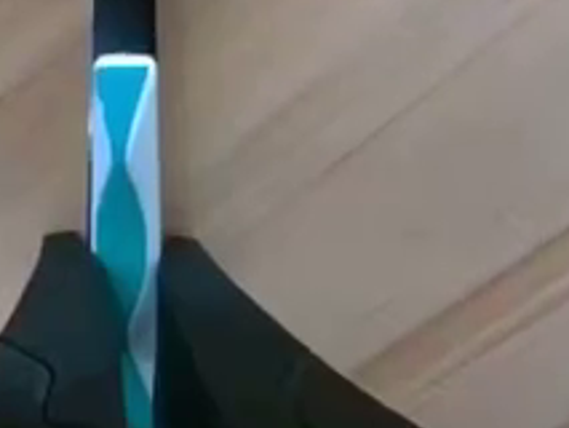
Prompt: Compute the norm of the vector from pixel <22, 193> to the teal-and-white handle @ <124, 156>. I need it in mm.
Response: 13 mm

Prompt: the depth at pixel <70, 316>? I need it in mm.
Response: 81 mm

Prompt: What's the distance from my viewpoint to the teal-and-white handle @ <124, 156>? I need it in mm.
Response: 87 mm

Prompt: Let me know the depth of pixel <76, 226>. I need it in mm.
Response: 95 mm

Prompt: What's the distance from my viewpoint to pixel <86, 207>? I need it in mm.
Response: 93 mm

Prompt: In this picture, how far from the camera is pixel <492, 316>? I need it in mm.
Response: 118 mm

